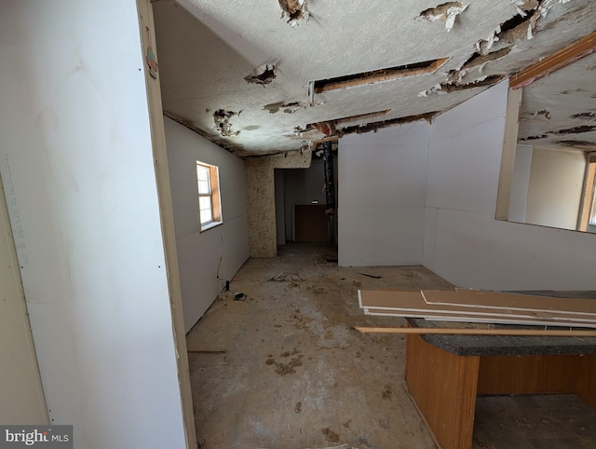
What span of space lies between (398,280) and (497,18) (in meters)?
3.16

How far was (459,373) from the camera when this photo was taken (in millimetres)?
1037

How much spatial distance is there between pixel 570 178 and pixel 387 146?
14.1 feet

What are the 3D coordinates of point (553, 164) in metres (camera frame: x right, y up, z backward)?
(5.37, 1.26, -4.63)

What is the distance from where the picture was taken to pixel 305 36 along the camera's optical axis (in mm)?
1208

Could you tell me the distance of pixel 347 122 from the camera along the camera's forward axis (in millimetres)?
3143

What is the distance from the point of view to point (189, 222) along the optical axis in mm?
2383

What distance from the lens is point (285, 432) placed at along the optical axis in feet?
4.32

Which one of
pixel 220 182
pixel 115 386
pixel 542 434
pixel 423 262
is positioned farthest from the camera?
pixel 423 262

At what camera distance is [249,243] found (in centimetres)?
511

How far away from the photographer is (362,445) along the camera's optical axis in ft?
4.07

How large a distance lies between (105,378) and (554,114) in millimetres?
4982

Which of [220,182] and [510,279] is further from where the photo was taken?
[220,182]

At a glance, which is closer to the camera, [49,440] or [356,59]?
[49,440]

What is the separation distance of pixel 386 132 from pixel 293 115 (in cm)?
236

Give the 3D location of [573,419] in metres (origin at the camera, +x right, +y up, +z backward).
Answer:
(1.66, -1.18, -1.33)

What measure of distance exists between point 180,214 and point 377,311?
1.97 m

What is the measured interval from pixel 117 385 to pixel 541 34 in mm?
3349

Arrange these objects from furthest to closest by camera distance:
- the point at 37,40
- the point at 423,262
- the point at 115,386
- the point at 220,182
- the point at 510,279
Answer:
the point at 423,262, the point at 220,182, the point at 510,279, the point at 115,386, the point at 37,40

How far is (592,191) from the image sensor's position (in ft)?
15.7

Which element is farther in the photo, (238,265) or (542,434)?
(238,265)

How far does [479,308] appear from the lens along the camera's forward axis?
1188mm

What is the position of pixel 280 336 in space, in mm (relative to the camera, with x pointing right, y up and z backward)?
(-175, -1139, -2238)
